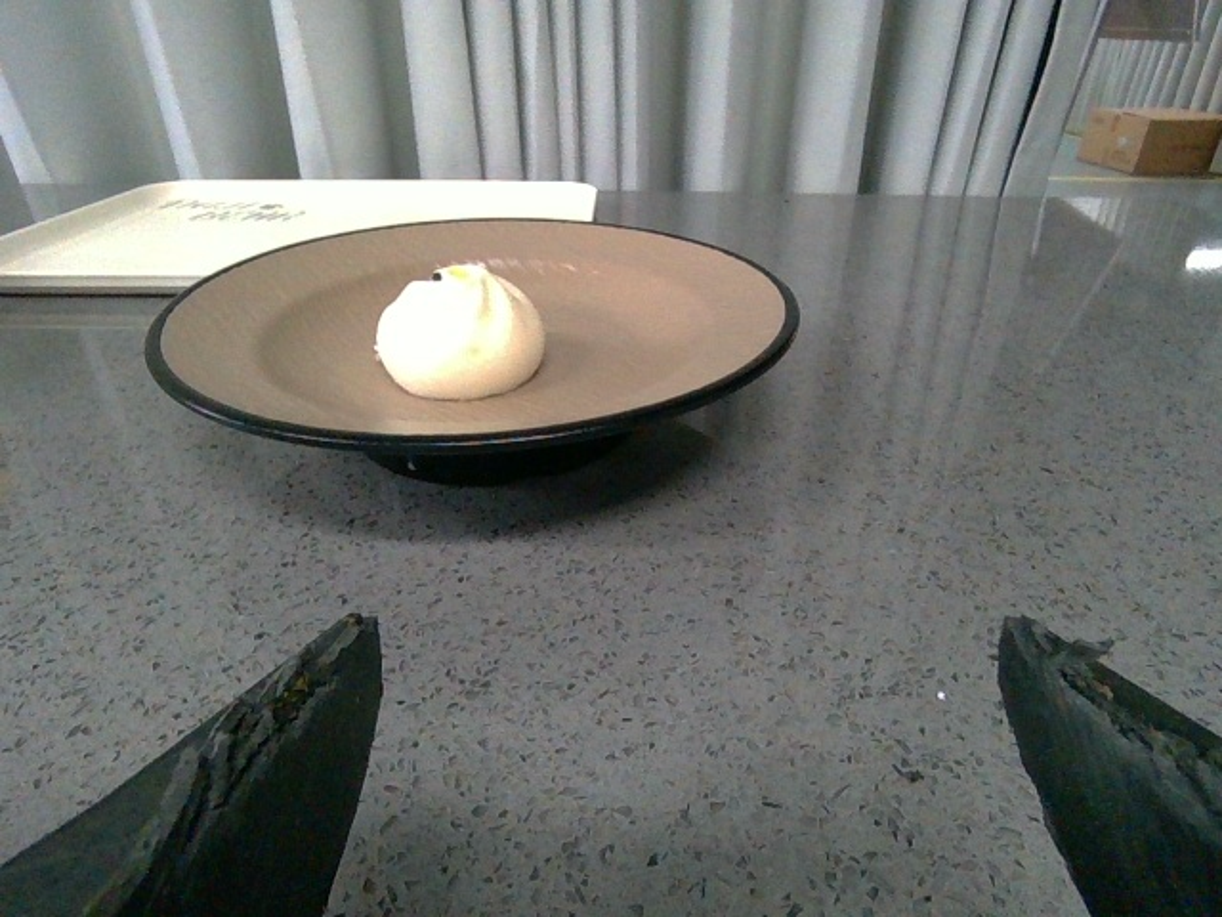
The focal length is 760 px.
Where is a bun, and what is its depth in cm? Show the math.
Location: (457, 335)
Opposite edges: (377, 332), (545, 332)
Apparent size = 545 - 377 = 168 px
Physical size ≈ 5.7 cm
Distance = focal length × physical size / apparent size = 760 × 5.7 / 168 = 25.8 cm
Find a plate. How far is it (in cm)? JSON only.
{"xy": [652, 306], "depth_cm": 32.2}
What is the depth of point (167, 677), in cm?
18.2
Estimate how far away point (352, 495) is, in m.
0.250
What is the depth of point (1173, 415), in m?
0.301
